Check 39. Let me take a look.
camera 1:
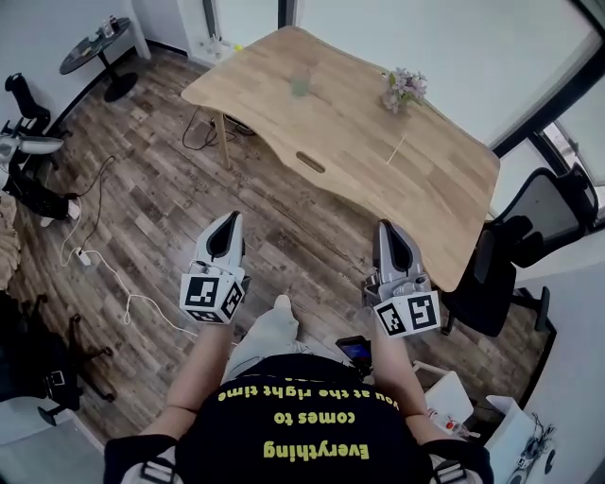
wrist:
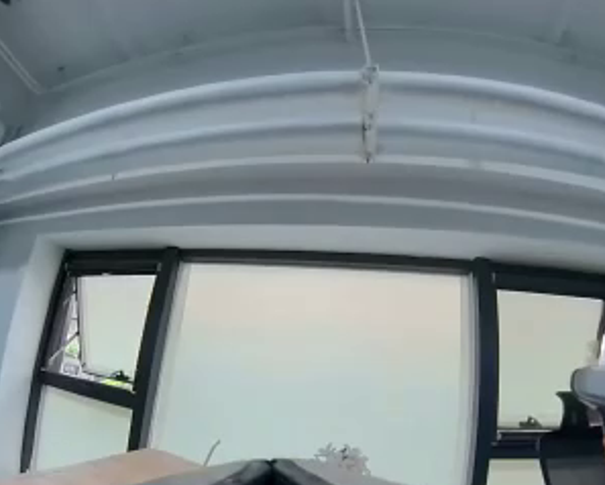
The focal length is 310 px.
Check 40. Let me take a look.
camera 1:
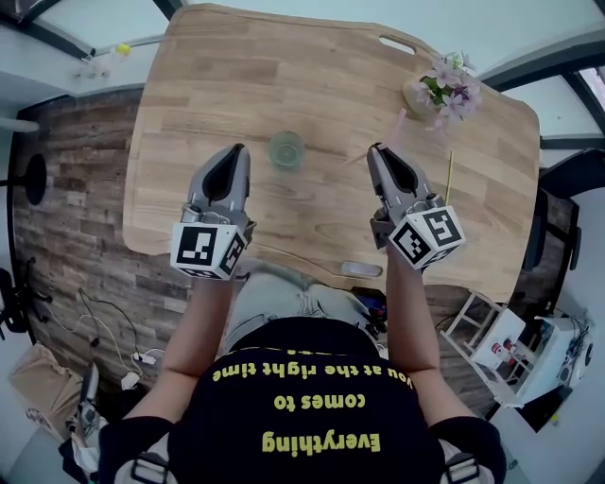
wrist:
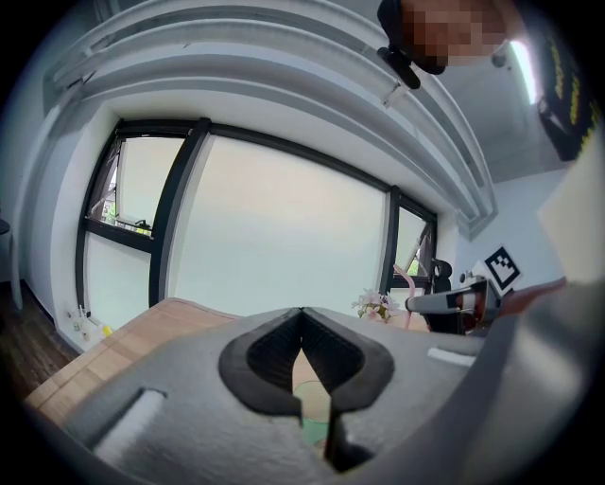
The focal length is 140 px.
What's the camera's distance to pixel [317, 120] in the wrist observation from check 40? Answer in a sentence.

That's 0.68 meters.

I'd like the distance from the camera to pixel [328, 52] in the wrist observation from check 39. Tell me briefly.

Close to 1.74 meters.

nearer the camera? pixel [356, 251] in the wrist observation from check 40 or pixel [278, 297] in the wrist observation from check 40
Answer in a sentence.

Pixel [278, 297] in the wrist observation from check 40 is nearer the lens.

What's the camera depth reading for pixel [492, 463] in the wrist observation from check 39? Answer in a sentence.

It's roughly 1.04 meters from the lens.

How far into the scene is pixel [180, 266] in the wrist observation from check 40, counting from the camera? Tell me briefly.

Depth: 0.73 meters.

